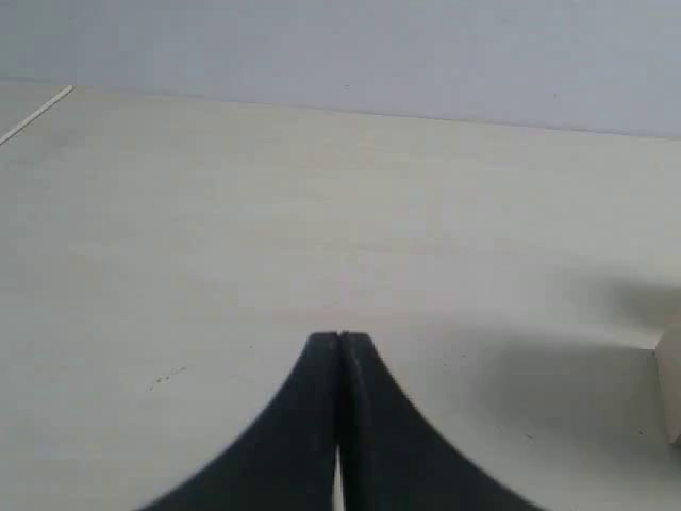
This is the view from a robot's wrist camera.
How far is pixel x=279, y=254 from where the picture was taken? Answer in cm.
42 cm, roughly.
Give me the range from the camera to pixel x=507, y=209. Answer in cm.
50 cm or so.
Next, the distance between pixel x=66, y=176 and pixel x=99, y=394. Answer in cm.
Best guess: 27 cm.
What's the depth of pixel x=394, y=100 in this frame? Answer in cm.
It's 65 cm away.
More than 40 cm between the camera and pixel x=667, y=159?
Yep
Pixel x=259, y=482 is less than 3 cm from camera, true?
Nope
